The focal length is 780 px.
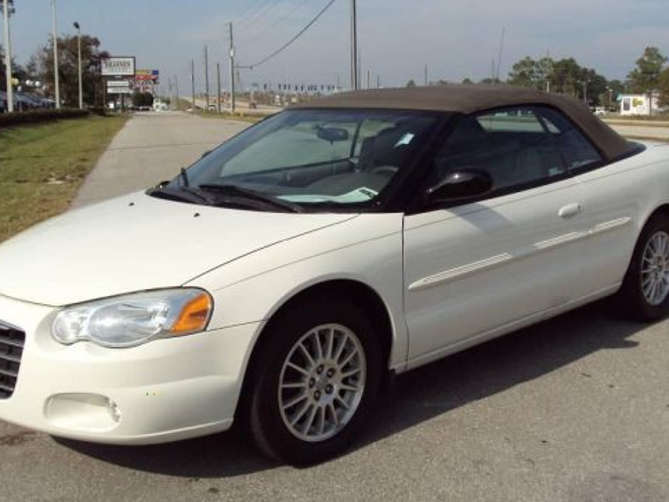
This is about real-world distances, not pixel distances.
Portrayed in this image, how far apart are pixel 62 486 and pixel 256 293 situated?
1110 millimetres

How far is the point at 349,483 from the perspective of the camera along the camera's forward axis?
10.3 ft

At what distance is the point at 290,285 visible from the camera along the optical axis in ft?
10.3

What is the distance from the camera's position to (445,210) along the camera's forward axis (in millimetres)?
3749

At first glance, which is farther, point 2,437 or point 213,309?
point 2,437

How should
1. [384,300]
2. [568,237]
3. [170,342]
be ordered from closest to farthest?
[170,342], [384,300], [568,237]

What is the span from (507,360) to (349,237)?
63.3 inches

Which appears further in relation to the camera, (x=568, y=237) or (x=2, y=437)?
(x=568, y=237)

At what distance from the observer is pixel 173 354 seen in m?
2.89

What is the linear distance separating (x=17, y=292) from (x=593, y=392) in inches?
111

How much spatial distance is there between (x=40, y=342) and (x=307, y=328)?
1043mm

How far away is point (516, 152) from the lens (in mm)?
4348

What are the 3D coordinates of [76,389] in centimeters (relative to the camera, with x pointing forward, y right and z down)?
(288, -96, 51)

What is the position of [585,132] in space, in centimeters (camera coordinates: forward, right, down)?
(481, 154, -73)

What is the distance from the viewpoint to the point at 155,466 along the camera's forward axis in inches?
129

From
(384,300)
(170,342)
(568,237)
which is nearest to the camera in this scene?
(170,342)

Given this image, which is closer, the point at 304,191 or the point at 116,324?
the point at 116,324

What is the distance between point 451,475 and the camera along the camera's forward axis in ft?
10.5

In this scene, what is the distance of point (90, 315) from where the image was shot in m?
2.91

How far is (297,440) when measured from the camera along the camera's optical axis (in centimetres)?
325

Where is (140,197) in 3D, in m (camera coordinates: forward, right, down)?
(4.37, -1.10, -0.31)

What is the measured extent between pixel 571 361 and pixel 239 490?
2220 millimetres

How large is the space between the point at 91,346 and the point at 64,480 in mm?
678
